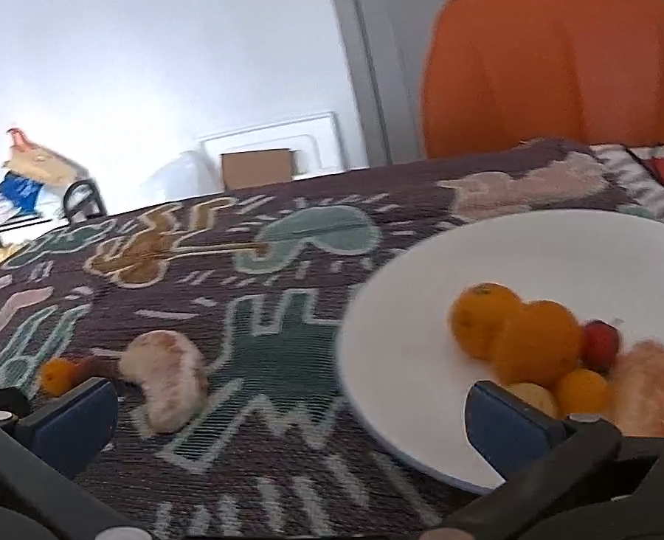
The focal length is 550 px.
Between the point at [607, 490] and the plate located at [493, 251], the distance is 0.24 m.
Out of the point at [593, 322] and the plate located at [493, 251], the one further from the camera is the plate located at [493, 251].
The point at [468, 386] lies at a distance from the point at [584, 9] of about 0.69 m.
